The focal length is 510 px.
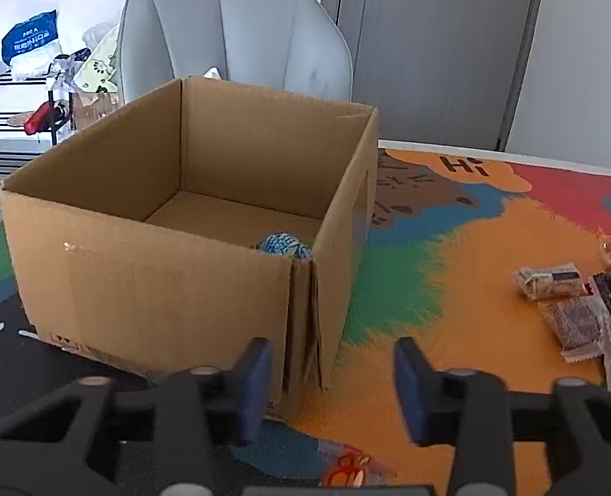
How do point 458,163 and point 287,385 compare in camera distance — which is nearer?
point 287,385

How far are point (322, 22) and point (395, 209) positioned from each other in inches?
24.28

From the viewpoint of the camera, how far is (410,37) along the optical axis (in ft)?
5.844

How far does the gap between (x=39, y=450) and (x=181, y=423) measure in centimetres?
2.5

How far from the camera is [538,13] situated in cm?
169.3

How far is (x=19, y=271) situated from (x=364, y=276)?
0.218 metres

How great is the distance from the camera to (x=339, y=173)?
0.358 m

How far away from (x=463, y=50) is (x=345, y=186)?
1850 mm

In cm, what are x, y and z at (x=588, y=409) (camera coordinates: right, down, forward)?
(5.4, 3.2, 8.3)

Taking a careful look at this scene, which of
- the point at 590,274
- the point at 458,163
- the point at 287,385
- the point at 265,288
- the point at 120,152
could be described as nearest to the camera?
the point at 265,288

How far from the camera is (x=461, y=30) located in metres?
1.766

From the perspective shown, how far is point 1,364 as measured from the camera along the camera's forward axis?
23.6 centimetres

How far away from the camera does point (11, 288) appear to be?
0.289 meters

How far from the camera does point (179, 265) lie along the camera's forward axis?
0.609 feet

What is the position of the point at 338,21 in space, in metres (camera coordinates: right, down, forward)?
(0.115, -0.841, 1.741)

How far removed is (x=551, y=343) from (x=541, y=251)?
4.78 inches

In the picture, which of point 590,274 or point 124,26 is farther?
point 124,26

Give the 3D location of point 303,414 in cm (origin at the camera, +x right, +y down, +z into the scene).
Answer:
(-0.1, 8.2, 23.9)

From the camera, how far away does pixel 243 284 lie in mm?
182

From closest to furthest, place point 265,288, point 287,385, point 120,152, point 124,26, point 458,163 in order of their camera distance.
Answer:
point 265,288, point 287,385, point 120,152, point 458,163, point 124,26

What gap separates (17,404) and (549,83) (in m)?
1.897

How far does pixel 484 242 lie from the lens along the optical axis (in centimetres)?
39.4

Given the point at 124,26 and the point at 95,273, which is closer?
the point at 95,273
